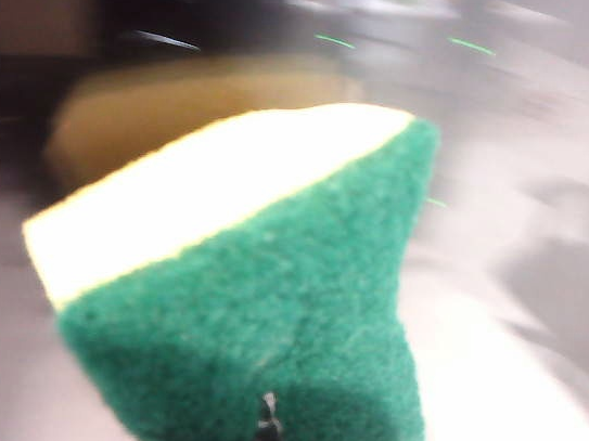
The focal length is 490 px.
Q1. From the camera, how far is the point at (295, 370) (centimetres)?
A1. 8.9 centimeters

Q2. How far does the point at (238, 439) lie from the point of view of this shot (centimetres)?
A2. 8.1 centimeters

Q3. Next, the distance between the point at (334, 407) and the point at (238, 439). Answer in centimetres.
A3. 2.2 centimeters

